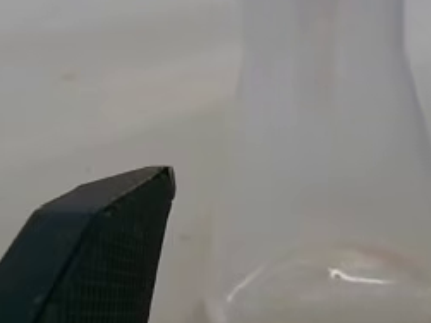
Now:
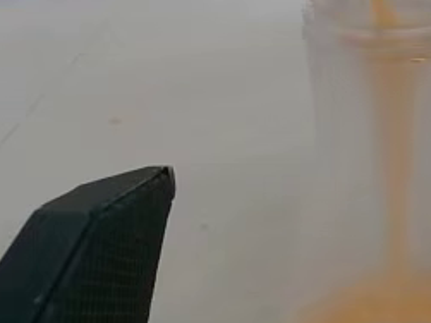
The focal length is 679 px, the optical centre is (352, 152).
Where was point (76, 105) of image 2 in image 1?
[32, 64]
